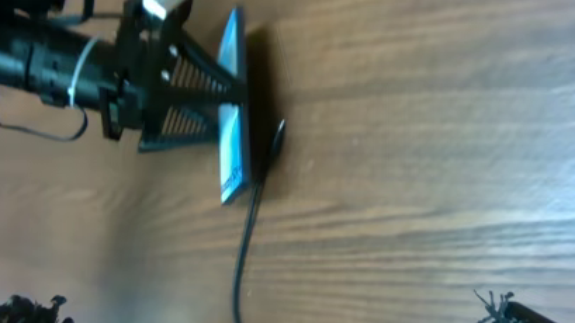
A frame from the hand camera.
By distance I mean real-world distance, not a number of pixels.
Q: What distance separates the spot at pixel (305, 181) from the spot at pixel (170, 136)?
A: Roughly 4.9 inches in a straight line.
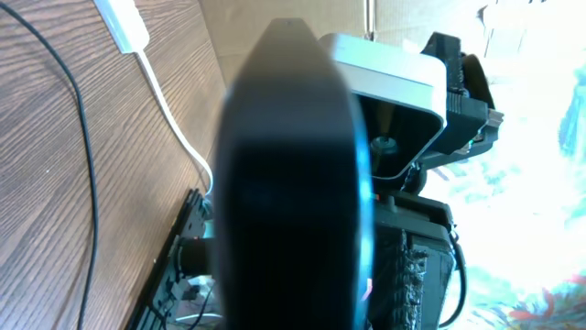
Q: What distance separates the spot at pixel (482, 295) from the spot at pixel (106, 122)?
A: Roughly 75.1 inches in a straight line.
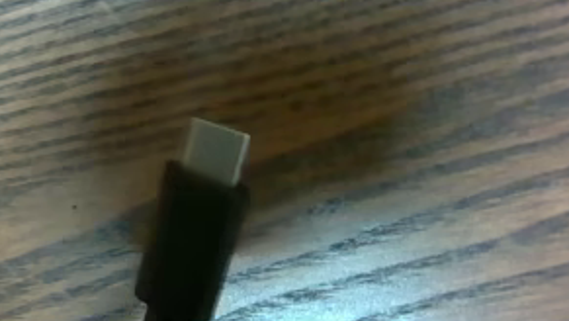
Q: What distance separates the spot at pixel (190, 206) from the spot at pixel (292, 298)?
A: Roughly 1.5 inches in a straight line.
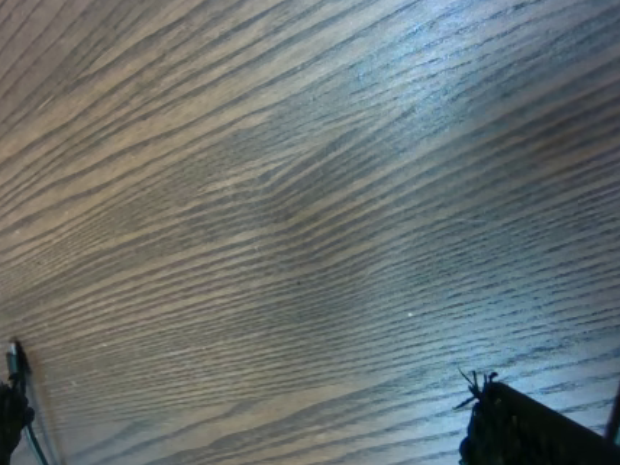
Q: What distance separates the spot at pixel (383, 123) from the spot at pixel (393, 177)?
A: Roughly 0.7 inches in a straight line.
